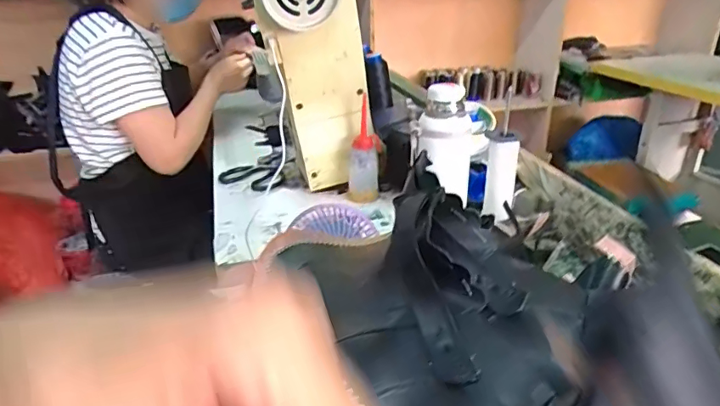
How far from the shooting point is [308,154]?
87.9 centimetres

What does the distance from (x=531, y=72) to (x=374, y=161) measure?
1.553 meters

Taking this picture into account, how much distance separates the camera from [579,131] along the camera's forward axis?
7.319ft

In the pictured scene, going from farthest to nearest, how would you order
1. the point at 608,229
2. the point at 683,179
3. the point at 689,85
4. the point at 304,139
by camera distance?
the point at 683,179 > the point at 689,85 > the point at 304,139 > the point at 608,229

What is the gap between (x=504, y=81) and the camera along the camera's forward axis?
2200 mm

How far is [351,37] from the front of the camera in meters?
0.785

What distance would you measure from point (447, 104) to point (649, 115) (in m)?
1.725

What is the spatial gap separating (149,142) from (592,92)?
1842 mm

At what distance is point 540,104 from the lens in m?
2.149

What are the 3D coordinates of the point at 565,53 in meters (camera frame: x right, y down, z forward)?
(0.912, -0.663, 2.256)

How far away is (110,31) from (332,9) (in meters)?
0.343

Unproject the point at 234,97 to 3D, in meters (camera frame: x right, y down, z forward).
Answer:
(-0.300, -0.253, 1.211)

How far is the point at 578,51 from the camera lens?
7.449 ft

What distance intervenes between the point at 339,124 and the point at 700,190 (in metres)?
1.902

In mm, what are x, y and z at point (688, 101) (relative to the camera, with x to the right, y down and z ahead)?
(1281, -396, 1983)

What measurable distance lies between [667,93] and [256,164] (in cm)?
179.8

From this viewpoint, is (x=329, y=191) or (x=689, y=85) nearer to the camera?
(x=329, y=191)

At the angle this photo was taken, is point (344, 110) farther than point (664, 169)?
No

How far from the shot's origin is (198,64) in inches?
51.12

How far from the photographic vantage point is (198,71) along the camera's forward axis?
1.311m

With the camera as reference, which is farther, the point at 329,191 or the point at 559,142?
the point at 559,142

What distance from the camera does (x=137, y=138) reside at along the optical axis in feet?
3.092

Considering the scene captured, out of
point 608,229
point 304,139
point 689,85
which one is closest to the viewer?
point 608,229
